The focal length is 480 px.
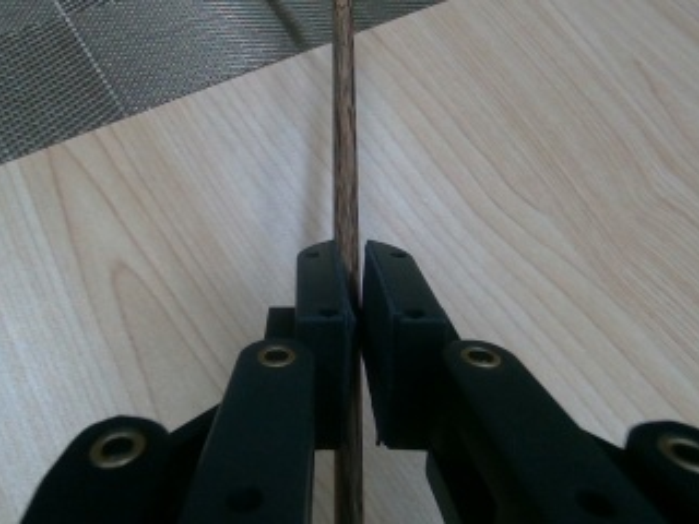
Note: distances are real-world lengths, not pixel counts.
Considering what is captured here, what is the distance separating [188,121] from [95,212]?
4.4 centimetres

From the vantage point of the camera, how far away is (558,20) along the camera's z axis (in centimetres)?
21.6

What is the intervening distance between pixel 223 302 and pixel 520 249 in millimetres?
98

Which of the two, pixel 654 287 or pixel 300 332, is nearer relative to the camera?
pixel 300 332

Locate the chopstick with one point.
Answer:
[344, 132]

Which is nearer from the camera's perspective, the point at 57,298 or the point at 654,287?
the point at 57,298

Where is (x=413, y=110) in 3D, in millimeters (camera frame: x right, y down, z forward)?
(23, -56, 177)

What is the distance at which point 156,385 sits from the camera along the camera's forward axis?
11.9 centimetres

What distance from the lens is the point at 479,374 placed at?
71mm

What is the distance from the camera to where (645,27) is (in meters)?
0.23

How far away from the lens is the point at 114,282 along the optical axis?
12.7 cm

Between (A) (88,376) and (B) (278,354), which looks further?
(A) (88,376)

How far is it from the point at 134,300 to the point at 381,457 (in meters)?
0.08

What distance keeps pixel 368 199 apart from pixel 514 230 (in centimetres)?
5.1

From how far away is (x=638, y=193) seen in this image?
18.6cm

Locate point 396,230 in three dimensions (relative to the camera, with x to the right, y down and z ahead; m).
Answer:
(0.015, -0.010, 0.155)

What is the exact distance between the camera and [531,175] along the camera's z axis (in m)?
0.18

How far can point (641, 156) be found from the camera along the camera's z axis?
0.635ft
